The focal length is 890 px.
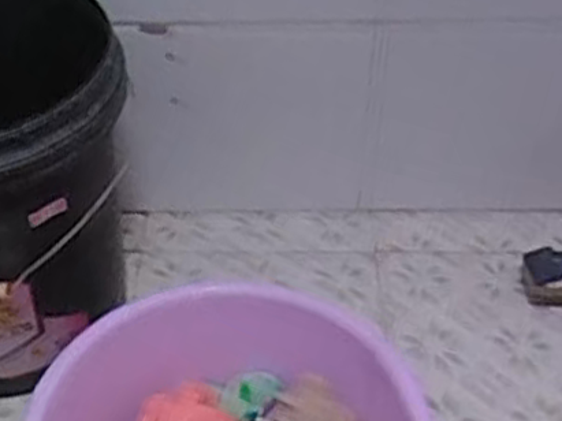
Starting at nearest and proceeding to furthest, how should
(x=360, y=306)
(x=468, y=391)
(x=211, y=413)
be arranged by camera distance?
(x=211, y=413), (x=468, y=391), (x=360, y=306)

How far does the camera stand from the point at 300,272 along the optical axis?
1.169m

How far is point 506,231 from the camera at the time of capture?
48.12 inches

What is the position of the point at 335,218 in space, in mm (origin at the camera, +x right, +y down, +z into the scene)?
(76, 10, 1244)

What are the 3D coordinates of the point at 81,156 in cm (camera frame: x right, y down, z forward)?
(-18.8, -5.1, 82.9)

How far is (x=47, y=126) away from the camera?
783 mm

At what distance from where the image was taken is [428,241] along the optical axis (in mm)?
1206

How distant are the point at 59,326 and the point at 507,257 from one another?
584 mm

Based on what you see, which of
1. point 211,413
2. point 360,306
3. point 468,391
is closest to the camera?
point 211,413

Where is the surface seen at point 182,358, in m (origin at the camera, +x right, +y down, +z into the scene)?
(-0.102, 0.153, 0.925)

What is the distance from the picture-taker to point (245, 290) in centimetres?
89.9

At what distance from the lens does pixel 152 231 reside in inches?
48.55

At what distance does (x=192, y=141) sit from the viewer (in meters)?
1.194

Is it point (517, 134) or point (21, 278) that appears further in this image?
point (517, 134)

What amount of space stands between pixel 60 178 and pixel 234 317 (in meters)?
0.220

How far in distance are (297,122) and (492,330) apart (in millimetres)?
359

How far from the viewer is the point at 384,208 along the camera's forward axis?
50.12 inches

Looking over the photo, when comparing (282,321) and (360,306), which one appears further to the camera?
(360,306)

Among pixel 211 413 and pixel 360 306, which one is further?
pixel 360 306

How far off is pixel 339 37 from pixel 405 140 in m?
0.215

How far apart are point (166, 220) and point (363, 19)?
1.322 ft

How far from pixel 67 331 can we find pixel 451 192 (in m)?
0.596

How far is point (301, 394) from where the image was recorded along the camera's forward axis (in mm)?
878
